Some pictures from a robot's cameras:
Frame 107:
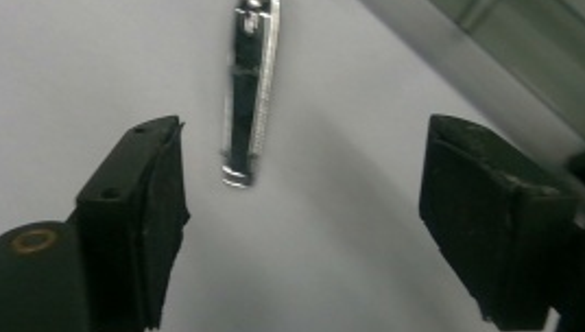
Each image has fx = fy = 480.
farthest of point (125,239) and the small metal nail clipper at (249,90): The small metal nail clipper at (249,90)
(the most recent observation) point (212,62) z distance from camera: 14.4 cm
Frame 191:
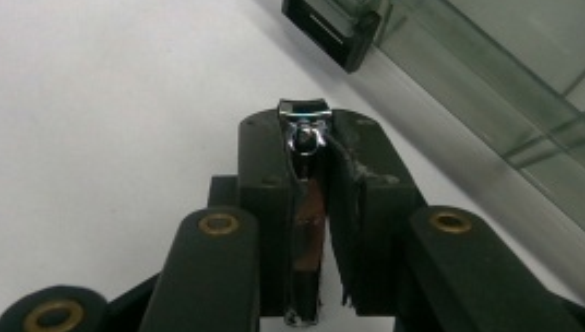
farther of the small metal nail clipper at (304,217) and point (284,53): Point (284,53)
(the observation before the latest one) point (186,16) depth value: 14.6 cm
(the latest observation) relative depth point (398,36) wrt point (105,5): -2.6 cm
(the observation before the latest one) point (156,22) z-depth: 14.6 cm
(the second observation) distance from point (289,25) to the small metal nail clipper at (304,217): 6.5 cm
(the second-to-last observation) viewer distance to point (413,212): 13.8 cm
